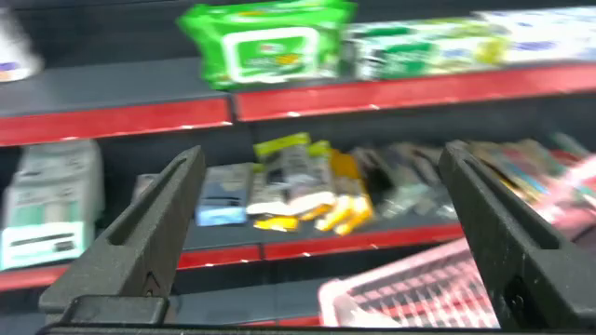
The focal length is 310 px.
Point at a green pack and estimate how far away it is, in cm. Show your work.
Pixel: (267, 42)
Edge pixels: (199, 47), (340, 39)
Size in pixels = sqrt((340 - 199)^2 + (47 - 39)^2) = 141 px
Real size ≈ 18.5 cm
Depth = focal length * real size / size in pixels = 310 * 18.5 / 141 = 40.7 cm
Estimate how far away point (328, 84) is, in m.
0.440
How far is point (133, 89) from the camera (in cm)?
46.3
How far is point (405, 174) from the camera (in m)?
0.805
